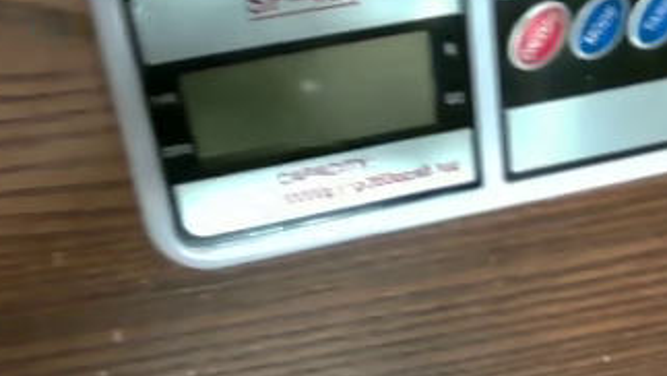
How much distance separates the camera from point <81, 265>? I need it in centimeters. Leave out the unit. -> 15.6
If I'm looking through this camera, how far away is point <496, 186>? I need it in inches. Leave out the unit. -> 6.1
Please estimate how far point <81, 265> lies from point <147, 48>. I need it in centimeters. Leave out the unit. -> 5.5
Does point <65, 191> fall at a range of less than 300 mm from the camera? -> yes
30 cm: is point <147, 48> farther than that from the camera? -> no
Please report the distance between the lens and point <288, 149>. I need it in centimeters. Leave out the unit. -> 14.3
